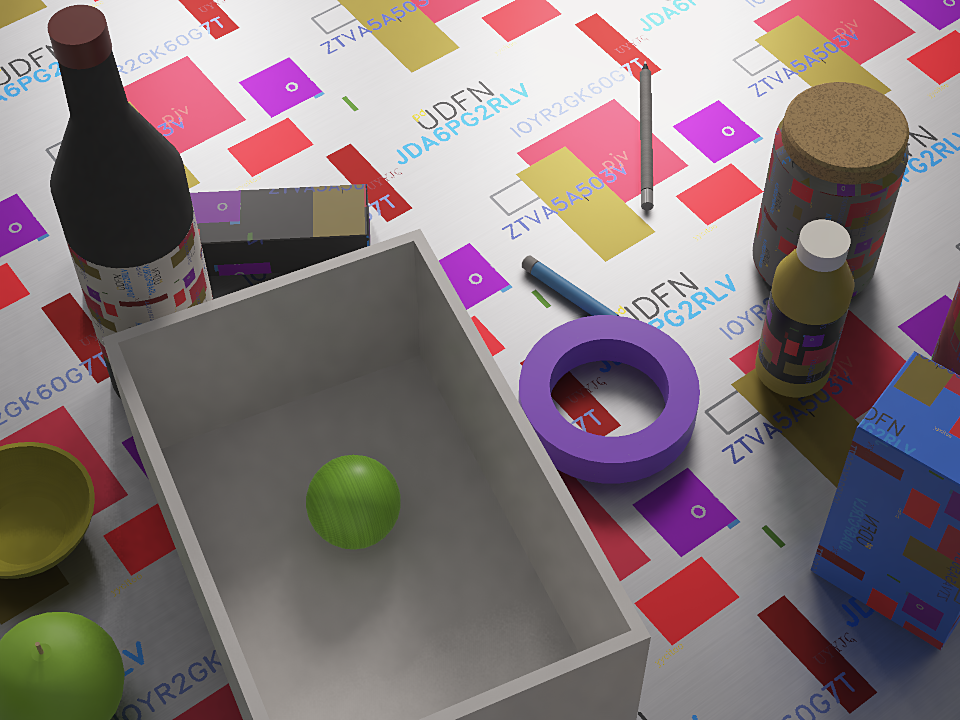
please estimate depth for the ball at (353, 502) 0.967 m.
please estimate depth for the bottle at (120, 191) 0.910 m.
please estimate depth for the jar at (833, 174) 1.018 m.
please estimate depth for the spot at pixel (442, 484) 1.035 m.
please estimate depth for the spot at pixel (644, 298) 1.125 m.
please estimate depth for the spot at pixel (218, 272) 1.134 m.
How far away from the viewer does the spot at pixel (844, 470) sit? 0.908 m.
What depth would a depth sensor at the camera report for the spot at pixel (275, 120)? 1.225 m.
